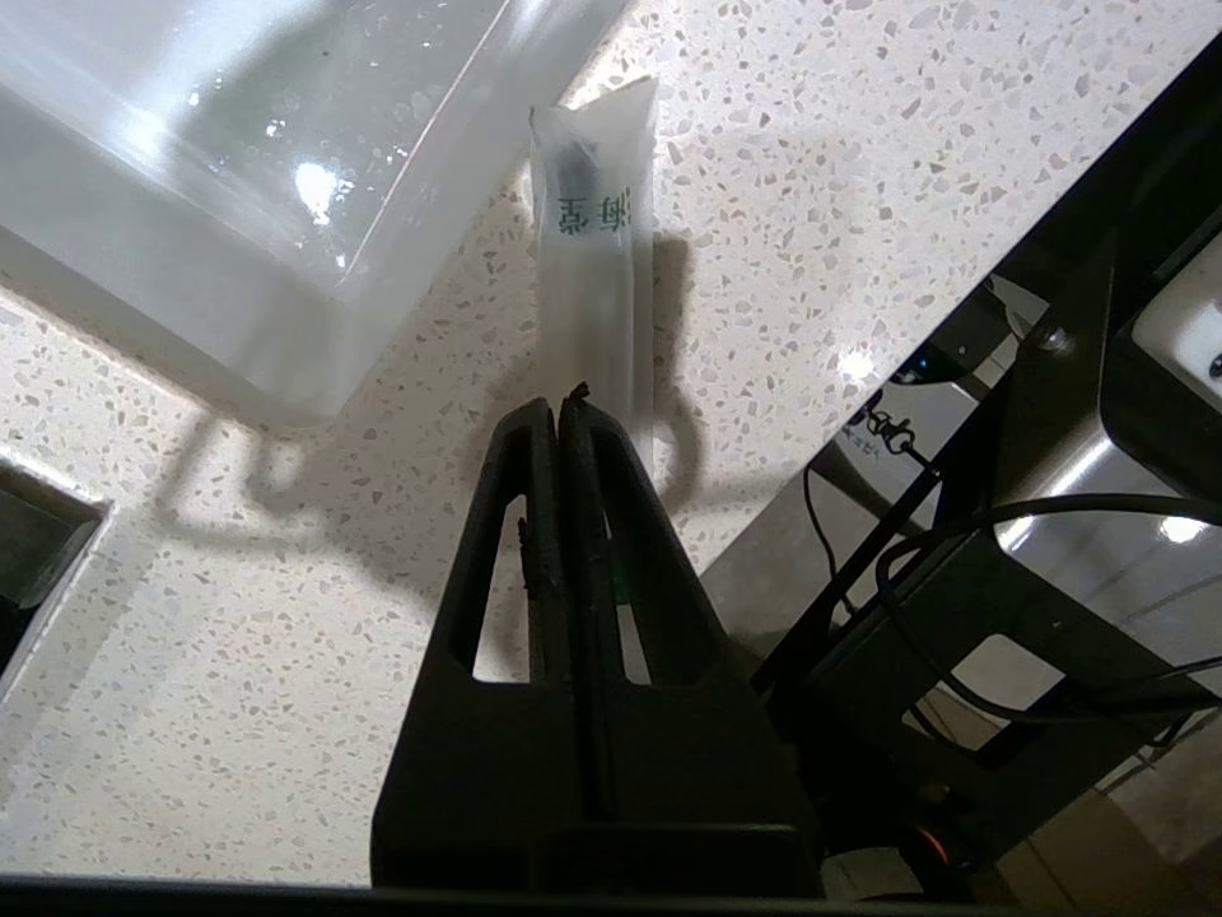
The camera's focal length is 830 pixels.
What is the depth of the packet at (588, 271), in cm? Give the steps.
Actual size ≈ 3.2 cm
Edge pixels: (538, 271), (652, 271)
Size in pixels = 652 - 538 = 114 px
Depth = focal length · actual size / size in pixels = 830 · 3.2 / 114 = 23.3 cm
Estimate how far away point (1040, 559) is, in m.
0.303
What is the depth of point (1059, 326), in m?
0.303
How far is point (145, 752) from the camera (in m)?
0.310
